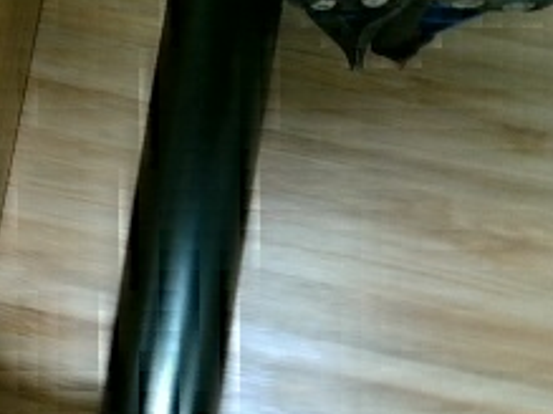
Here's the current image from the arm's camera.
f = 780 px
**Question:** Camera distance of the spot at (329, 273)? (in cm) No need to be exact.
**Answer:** In this image, the depth of the spot at (329, 273) is roughly 20 centimeters.

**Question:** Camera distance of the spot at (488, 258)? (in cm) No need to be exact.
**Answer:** In this image, the depth of the spot at (488, 258) is roughly 20 centimeters.

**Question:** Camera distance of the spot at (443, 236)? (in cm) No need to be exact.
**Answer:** In this image, the depth of the spot at (443, 236) is roughly 20 centimeters.

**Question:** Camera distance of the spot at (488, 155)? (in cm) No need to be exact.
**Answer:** In this image, the depth of the spot at (488, 155) is roughly 21 centimeters.

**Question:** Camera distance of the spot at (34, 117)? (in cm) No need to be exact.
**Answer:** In this image, the depth of the spot at (34, 117) is roughly 20 centimeters.

